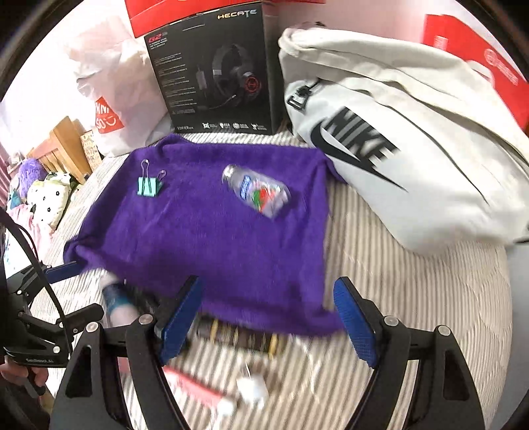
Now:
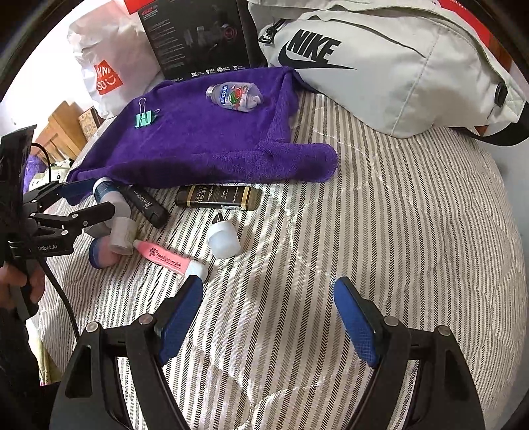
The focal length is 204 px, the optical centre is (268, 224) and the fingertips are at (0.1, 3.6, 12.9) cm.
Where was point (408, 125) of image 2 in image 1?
[439, 248]
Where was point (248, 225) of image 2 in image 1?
[274, 370]
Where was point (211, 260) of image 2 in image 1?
[239, 395]
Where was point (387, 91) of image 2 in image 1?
[435, 225]
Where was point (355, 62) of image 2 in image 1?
[409, 183]
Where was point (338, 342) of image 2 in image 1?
out of view
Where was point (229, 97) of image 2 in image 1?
[252, 195]
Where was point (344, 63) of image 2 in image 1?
[394, 178]
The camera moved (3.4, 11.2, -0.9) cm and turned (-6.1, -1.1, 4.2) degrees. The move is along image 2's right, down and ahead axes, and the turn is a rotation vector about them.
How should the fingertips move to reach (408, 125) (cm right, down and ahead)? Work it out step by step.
Same point in image 1: (439, 248)
Lens distortion: too large to triangulate
Estimated depth ≈ 17.6 cm
Right of the camera ≈ 16.4 cm
Down from the camera ≈ -11.6 cm
From the fingertips = (right, down, depth) − fingertips = (16.4, -11.6, 17.6) − (0.1, 3.6, 12.9) = (16.3, -15.2, 4.7) cm
Would closing now pinch that exact spot? no
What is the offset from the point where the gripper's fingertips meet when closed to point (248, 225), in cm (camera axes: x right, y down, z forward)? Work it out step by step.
Same point in image 1: (274, 370)
Lens distortion: too large to triangulate
Estimated depth ≈ 17.0 cm
Right of the camera = (x − centre x) × depth ÷ focal length = (248 − 268) × 17.0 ÷ 204 = -1.7 cm
Down from the camera = (y − centre y) × depth ÷ focal length = (225 − 224) × 17.0 ÷ 204 = 0.1 cm
From the fingertips = (right, down, depth) − fingertips = (-1.7, 0.1, 17.0) − (0.1, 3.6, 12.9) = (-1.8, -3.5, 4.1) cm
Would closing now pinch that exact spot? no
